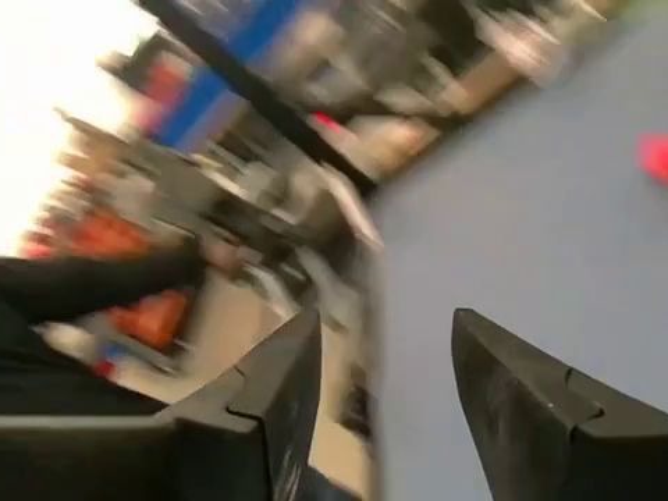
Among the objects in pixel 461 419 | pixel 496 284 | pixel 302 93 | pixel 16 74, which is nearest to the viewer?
pixel 461 419

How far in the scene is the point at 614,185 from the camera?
0.458 metres

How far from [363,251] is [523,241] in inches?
11.97

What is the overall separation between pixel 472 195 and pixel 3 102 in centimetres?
400.8

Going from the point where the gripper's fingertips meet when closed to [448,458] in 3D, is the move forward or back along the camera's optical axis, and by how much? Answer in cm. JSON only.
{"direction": "forward", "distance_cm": 31.2}

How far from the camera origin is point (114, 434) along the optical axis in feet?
0.114

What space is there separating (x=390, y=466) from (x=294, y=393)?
442mm

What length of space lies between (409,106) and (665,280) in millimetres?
487

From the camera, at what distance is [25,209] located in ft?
12.001

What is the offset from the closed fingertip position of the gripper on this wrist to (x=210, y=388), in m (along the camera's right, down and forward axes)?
(-0.032, 0.002, -0.042)

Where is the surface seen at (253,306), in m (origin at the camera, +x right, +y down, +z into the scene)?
(-0.536, 0.380, 3.046)

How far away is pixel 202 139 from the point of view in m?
2.508

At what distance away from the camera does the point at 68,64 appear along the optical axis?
3.414 meters

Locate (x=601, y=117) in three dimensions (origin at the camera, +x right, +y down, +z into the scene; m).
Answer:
(0.323, -0.160, 0.527)

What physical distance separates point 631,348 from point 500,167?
328 mm

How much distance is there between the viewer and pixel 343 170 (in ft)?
2.650

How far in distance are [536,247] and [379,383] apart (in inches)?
9.62

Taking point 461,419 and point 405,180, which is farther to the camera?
point 405,180

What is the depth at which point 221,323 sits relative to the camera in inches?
130.06

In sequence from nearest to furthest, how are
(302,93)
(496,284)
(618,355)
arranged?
(618,355)
(496,284)
(302,93)

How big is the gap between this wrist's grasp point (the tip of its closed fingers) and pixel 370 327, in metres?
0.526

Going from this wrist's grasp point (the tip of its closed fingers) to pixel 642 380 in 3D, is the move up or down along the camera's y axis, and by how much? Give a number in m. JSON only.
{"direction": "down", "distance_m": 0.081}

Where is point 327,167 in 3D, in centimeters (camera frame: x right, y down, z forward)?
(-1.0, -14.7, 80.0)

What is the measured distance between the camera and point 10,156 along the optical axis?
3534 mm

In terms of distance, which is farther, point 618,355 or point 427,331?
point 427,331

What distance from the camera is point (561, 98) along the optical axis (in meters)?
0.607

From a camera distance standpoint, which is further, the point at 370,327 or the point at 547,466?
the point at 370,327
